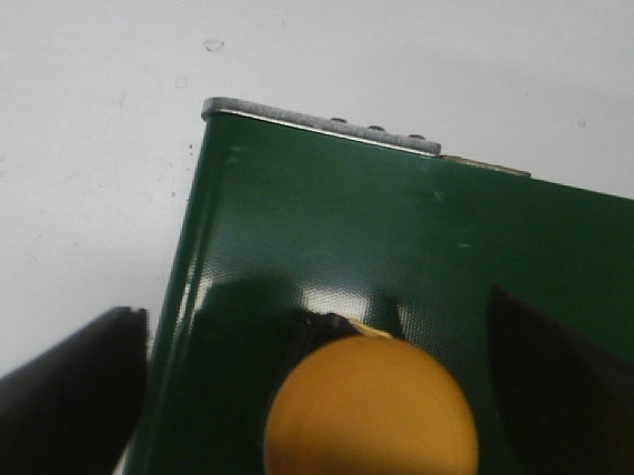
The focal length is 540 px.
> Of the point at (x=463, y=135) and the point at (x=415, y=200), is the latter farther from the camera? Yes or no?
no
> Depth reading at the point at (x=28, y=334)? Answer in a sentence.
The distance from the camera to the point at (x=28, y=334) is 22.9 centimetres.
> how far between the point at (x=415, y=200) and the point at (x=352, y=196)
Answer in a sentence.
The actual distance between the point at (x=415, y=200) and the point at (x=352, y=196) is close to 2.1 centimetres.
> How far would I have to move to get from the point at (x=587, y=154) to the point at (x=28, y=334) in a straight line? Answer in a sentence.
Measured in 3D, the distance from the point at (x=587, y=154) to the point at (x=28, y=334) is 26.4 centimetres.
> Compare the depth of the point at (x=352, y=196) and the point at (x=87, y=102). Which is farther? Answer in a sentence.
Of the point at (x=352, y=196) and the point at (x=87, y=102), the camera is farther from the point at (x=87, y=102).
